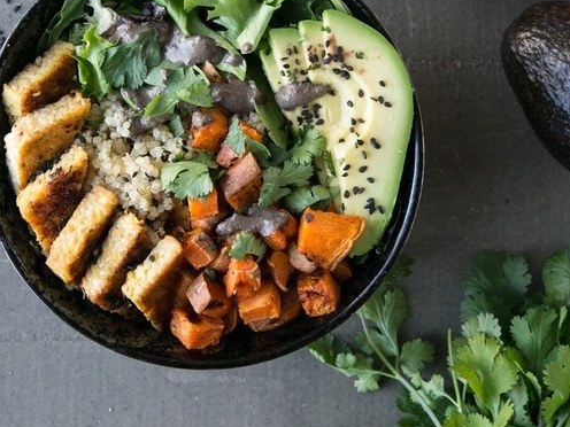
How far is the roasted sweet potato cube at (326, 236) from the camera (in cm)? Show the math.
Opposite edges: (299, 226), (361, 236)
Actual size ≈ 2.7 cm
Apparent size = √((361 - 299)² + (236 - 226)²) = 63 px
Focal length ≈ 1660 px
Depth = focal length · actual size / apparent size = 1660 · 2.7 / 63 = 71.1 cm
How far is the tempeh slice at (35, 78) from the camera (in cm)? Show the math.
Opposite edges: (5, 109), (75, 56)
Actual size ≈ 3.9 cm
Apparent size = √((75 - 5)² + (109 - 56)²) = 88 px
Depth = focal length · actual size / apparent size = 1660 · 3.9 / 88 = 73.6 cm
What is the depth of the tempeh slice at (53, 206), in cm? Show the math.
Opposite edges: (82, 147), (31, 229)
Actual size ≈ 4.2 cm
Apparent size = √((82 - 31)² + (229 - 147)²) = 97 px
Depth = focal length · actual size / apparent size = 1660 · 4.2 / 97 = 71.9 cm
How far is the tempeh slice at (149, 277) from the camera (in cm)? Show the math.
Opposite edges: (181, 243), (127, 300)
Actual size ≈ 3.3 cm
Apparent size = √((181 - 127)² + (300 - 243)²) = 79 px
Depth = focal length · actual size / apparent size = 1660 · 3.3 / 79 = 69.3 cm
